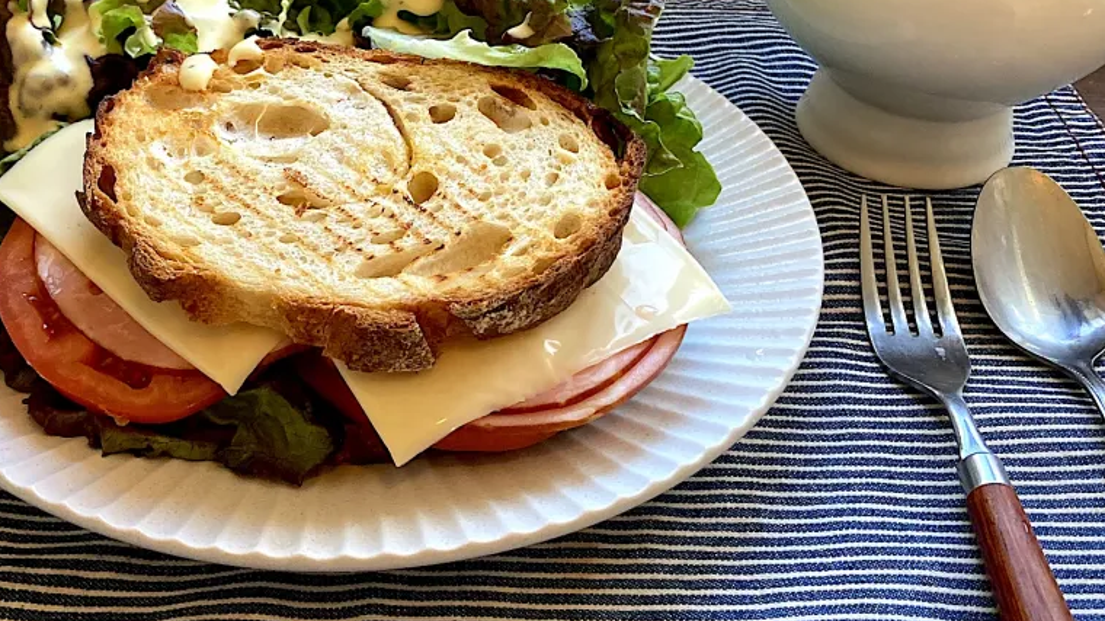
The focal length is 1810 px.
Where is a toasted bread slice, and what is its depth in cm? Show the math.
Location: (361, 198)
Edges: (86, 181), (627, 211)
Span in pixels = √((627 − 86)² + (211 − 181)²) = 542 px
Real span ≈ 13.8 cm
Depth = focal length × real span / span in pixels = 1810 × 13.8 / 542 = 46.1 cm
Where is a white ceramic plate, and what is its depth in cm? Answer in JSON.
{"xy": [371, 495], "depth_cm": 41.6}
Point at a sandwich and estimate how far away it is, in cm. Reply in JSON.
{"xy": [317, 176], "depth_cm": 46.6}
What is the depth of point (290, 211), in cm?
45.6
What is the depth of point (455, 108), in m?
0.491
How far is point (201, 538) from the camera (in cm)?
39.4
